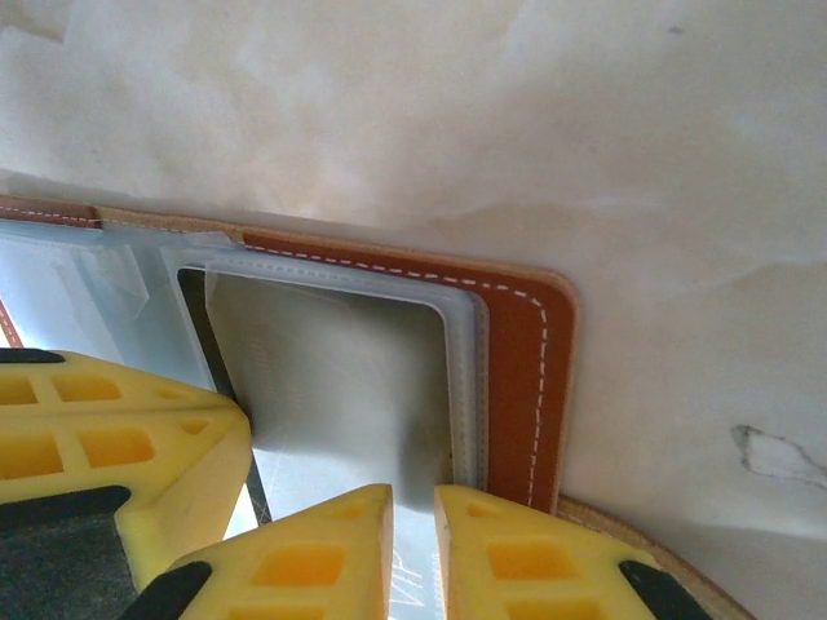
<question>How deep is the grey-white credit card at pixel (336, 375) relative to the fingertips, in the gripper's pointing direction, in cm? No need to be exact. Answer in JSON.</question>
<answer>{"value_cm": 1}</answer>
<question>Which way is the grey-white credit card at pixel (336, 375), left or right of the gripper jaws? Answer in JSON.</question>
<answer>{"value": "left"}</answer>
